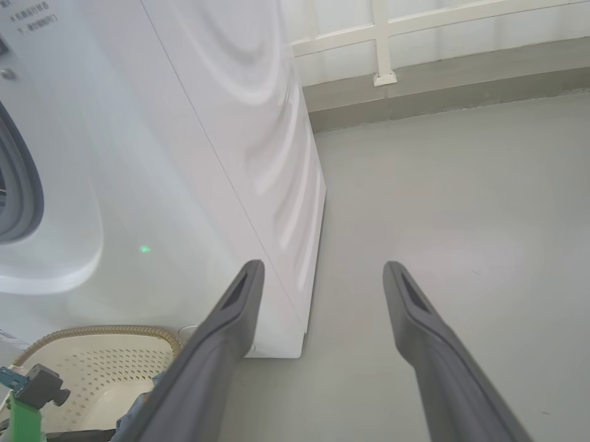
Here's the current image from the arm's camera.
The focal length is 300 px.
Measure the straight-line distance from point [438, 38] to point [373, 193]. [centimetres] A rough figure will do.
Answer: I get 68 cm.
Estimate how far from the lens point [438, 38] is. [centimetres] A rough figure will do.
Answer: Estimated at 103 cm.
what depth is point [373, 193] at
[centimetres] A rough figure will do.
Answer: The depth is 75 cm.
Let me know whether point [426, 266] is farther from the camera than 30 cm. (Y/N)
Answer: Y
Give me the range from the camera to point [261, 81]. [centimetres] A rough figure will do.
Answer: Close to 42 cm.
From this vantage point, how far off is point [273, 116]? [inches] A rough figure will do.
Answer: 18 in or so.
